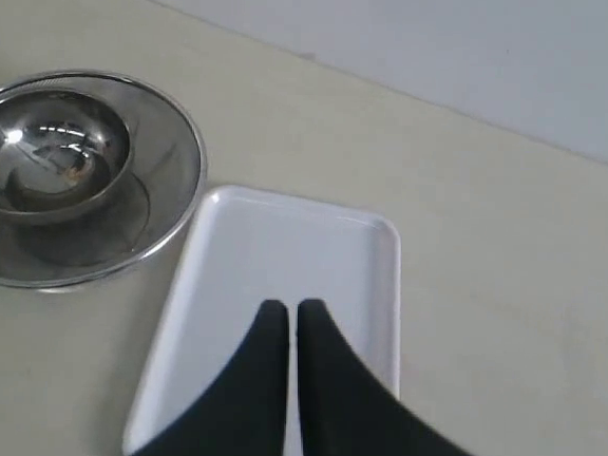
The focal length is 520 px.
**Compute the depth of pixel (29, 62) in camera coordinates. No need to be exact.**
23 inches or so.

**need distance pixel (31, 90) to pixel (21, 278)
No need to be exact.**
roughly 8 inches

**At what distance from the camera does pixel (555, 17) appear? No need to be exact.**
Close to 19 inches.

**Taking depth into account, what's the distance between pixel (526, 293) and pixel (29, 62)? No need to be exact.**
Around 23 inches, point to point.

